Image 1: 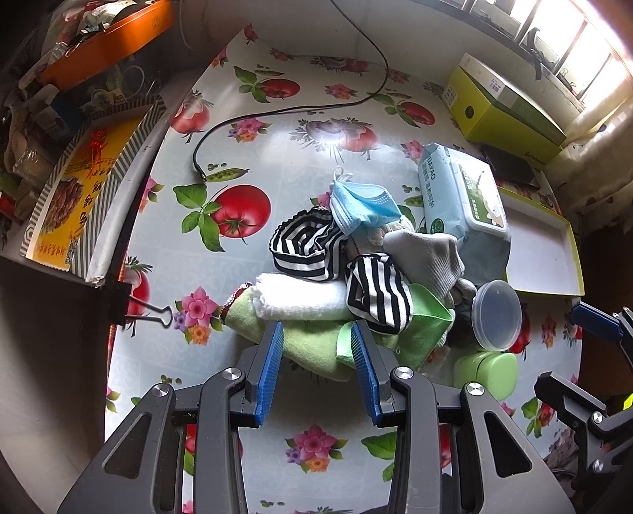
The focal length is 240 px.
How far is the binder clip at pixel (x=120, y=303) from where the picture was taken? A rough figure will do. approx. 0.21 m
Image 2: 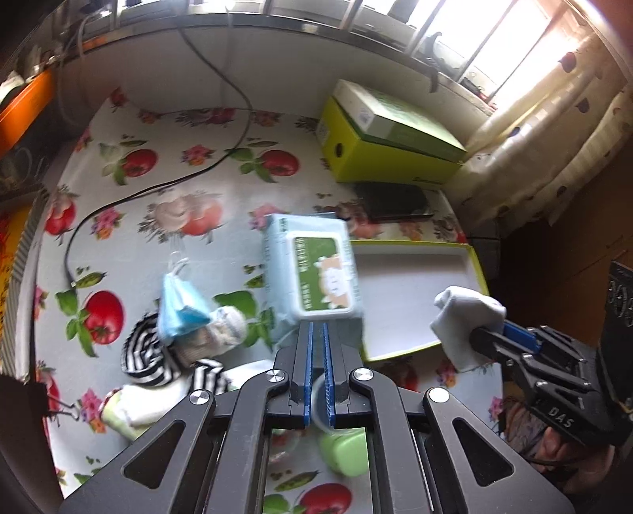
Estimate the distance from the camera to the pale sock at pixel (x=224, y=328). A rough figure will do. approx. 0.22 m
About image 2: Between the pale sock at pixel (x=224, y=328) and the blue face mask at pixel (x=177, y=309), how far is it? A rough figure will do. approx. 0.05 m
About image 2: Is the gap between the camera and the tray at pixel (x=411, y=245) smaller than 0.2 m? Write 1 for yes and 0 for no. 0
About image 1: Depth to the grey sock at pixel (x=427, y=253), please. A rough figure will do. approx. 0.17 m
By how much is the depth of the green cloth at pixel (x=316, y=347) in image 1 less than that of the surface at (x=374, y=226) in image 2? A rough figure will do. 0.21 m
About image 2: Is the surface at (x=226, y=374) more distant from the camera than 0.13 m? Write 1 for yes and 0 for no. 1
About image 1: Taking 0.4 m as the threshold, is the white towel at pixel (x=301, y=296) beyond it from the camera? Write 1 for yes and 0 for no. 0
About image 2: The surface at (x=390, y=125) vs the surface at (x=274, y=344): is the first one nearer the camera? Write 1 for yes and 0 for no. 0
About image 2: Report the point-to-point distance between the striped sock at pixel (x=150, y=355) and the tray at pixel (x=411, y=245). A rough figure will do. approx. 0.37 m
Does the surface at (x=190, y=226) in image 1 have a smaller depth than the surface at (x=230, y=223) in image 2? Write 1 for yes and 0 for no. 1
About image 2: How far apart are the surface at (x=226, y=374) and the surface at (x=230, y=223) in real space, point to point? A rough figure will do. approx. 0.19 m
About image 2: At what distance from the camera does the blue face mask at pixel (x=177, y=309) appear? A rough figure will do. approx. 0.20 m
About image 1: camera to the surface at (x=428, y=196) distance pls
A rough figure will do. approx. 0.26 m
